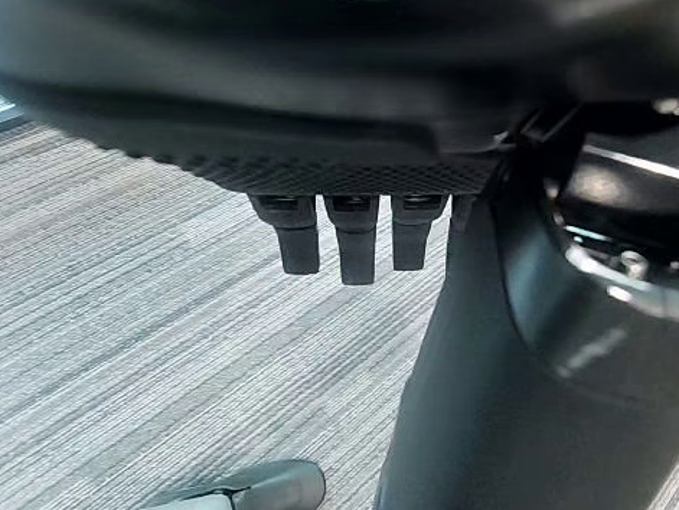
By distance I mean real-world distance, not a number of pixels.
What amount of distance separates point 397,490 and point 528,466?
0.044 m

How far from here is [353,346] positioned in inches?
23.81

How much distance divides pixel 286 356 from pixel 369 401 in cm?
12.8

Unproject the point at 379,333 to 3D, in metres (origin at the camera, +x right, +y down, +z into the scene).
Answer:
(0.058, 0.111, 0.616)

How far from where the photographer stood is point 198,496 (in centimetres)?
51.4

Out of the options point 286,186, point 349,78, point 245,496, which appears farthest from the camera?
point 245,496

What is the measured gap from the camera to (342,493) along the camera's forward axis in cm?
57.2

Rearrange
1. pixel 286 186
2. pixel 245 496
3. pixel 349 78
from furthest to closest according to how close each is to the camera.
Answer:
pixel 245 496, pixel 286 186, pixel 349 78

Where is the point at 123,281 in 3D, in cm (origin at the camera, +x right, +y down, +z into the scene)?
(-26.1, 3.2, 58.4)

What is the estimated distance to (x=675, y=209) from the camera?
5.6 centimetres

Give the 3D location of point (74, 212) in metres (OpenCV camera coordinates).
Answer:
(-0.331, -0.055, 0.609)

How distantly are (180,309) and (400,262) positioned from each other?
484 mm

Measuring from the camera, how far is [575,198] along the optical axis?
5.8 centimetres

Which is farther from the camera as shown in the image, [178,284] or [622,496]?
[178,284]

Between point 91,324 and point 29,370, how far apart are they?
74 mm

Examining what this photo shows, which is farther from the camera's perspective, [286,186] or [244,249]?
[244,249]

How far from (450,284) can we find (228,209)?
1.914 ft

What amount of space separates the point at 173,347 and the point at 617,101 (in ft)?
1.902

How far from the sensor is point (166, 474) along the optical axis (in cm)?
53.7

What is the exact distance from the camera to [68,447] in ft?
1.747

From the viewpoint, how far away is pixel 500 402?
0.068 m

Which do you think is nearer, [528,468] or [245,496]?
[528,468]

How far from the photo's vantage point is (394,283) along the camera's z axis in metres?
0.636
